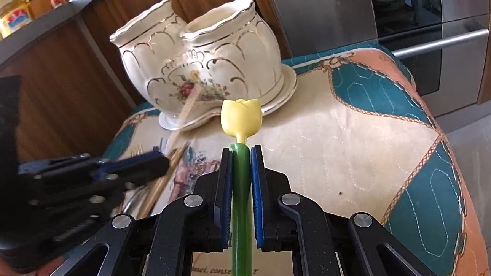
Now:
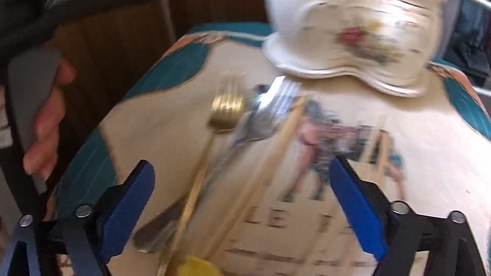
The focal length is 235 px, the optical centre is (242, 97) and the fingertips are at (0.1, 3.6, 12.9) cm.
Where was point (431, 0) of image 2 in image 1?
[224, 28]
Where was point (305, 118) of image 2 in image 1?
[180, 164]
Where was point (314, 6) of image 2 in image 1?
[148, 84]
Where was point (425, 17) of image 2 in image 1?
[225, 46]
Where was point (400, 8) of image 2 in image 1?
[202, 52]
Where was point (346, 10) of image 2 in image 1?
[171, 74]
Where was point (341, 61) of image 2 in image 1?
[203, 108]
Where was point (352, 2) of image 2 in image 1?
[172, 66]
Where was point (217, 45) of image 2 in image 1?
[141, 122]
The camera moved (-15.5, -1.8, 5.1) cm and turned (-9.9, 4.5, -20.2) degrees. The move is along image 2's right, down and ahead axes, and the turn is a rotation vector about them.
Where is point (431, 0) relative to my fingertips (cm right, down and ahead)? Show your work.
In image 1: (224, 28)
Lens distortion: too large to triangulate
Estimated depth ≈ 12.9 cm
Right of the camera ≈ 15.0 cm
Down from the camera ≈ -7.7 cm
Offset = (right, down, depth) - fingertips = (15.0, -7.7, 12.9) - (0.1, 3.6, 12.9) = (14.9, -11.3, 0.0) cm
If I closed now, would that point be between the fingertips? no
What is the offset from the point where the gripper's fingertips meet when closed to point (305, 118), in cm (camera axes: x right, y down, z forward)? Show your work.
In image 1: (180, 164)
Lens distortion: small
With the camera's turn undone = (180, 164) rotated by (9.9, -4.5, 20.2) degrees = (149, 95)
Parallax in x = 149 - 305 = -156 px
Pixels from centre = 149 - 242 = -93 px
Depth = (focal length * move right - pixels from centre * move ahead) / parallax = (235 * (-15.5) - (-93) * 5.1) / (-156) = (-3642.5 - (-474.3)) / (-156) = -3168.2 / (-156) = 20.3 cm
Right of the camera = (x - centre x) * depth / focal length = (305 - 242) * 20.3 / 235 = 5.4 cm
Down from the camera = (y - centre y) * depth / focal length = (118 - 97) * 20.3 / 235 = 1.8 cm
Offset = (right, down, depth) - fingertips = (5.4, 1.8, 20.3) - (0.1, 3.6, 12.9) = (5.3, -1.8, 7.4) cm
If I closed now, would that point be between the fingertips? no
